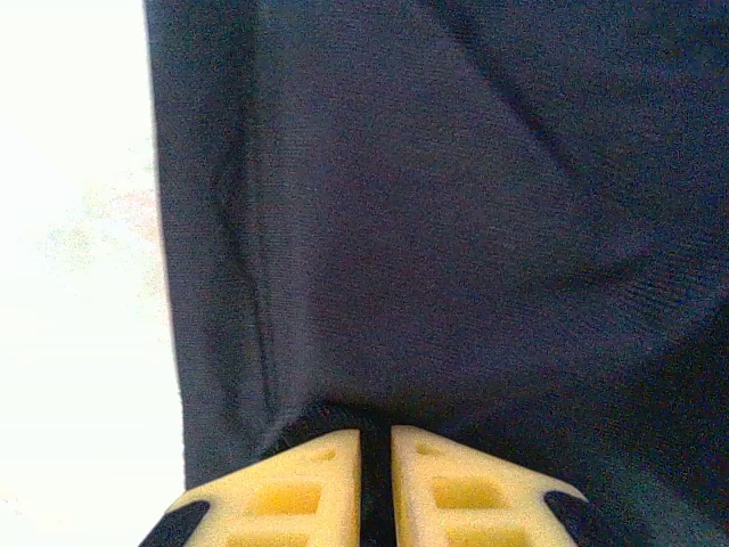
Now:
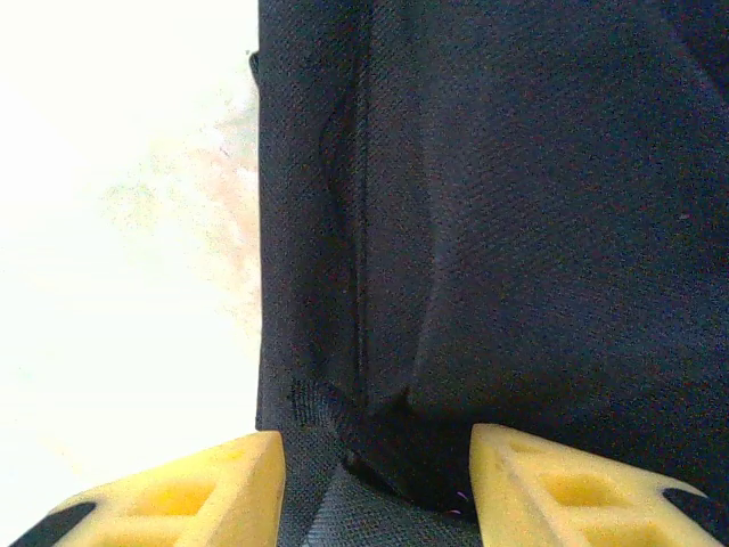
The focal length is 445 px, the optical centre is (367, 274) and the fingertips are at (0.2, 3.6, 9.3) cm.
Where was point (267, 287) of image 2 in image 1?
[179, 330]
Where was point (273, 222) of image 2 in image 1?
[178, 266]
